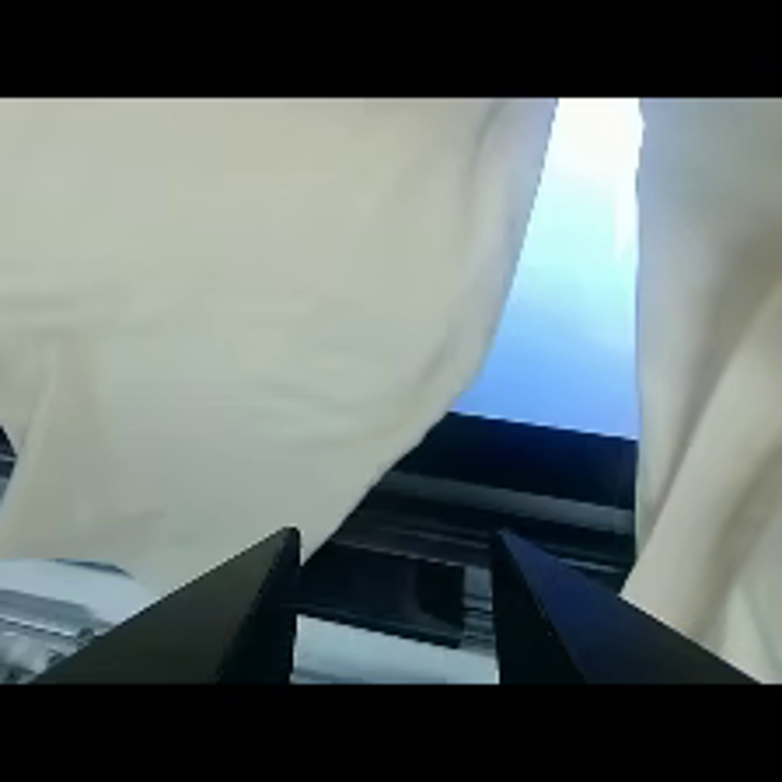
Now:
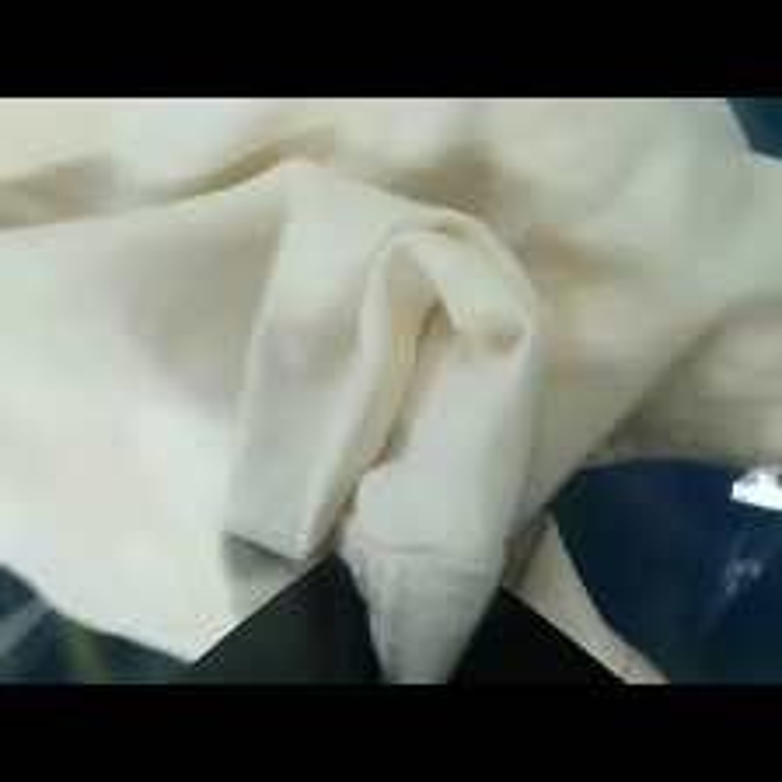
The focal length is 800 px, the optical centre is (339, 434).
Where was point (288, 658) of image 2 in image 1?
on the gripper
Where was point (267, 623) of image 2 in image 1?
on the gripper
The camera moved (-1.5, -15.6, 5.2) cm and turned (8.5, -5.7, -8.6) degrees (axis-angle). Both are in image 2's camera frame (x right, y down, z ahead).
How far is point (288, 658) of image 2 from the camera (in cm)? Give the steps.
In image 1: it moves with the camera, so can't triangulate
Estimated depth ≈ 10.5 cm
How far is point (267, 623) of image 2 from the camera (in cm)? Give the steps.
In image 1: it moves with the camera, so can't triangulate
Estimated depth ≈ 11.5 cm
